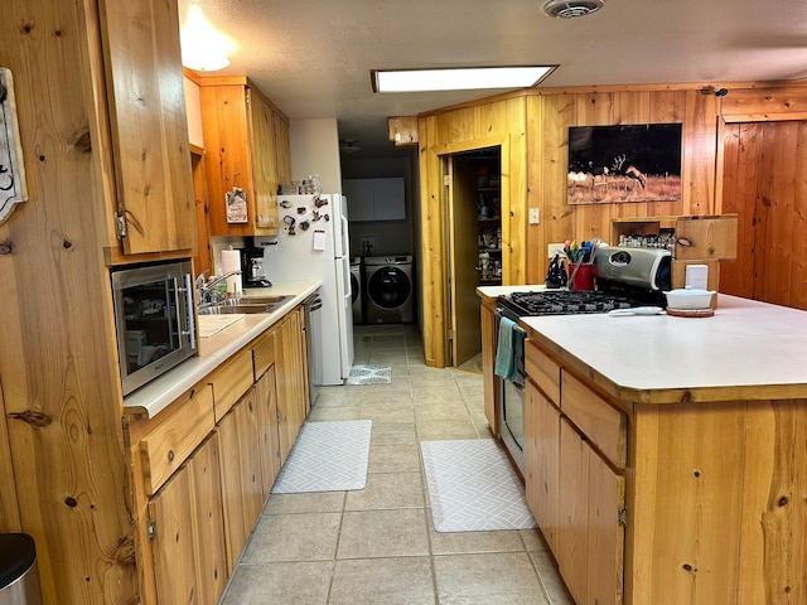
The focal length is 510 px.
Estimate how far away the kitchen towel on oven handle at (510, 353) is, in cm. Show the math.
Edge pixels: (511, 319), (505, 380)
Actual size ≈ 26.9 cm
Apparent size = sqrt((511 - 505)^2 + (380 - 319)^2) = 61 px
Distance = focal length * actual size / apparent size = 510 * 26.9 / 61 = 224.9 cm
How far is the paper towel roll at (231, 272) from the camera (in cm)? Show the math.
Edge pixels: (230, 249), (233, 294)
Actual size ≈ 29.1 cm
Apparent size = sqrt((233 - 230)^2 + (294 - 249)^2) = 45 px
Distance = focal length * actual size / apparent size = 510 * 29.1 / 45 = 329.8 cm
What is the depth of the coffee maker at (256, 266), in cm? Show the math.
Edge pixels: (249, 246), (258, 287)
Actual size ≈ 32.7 cm
Apparent size = sqrt((258 - 249)^2 + (287 - 246)^2) = 42 px
Distance = focal length * actual size / apparent size = 510 * 32.7 / 42 = 397.1 cm
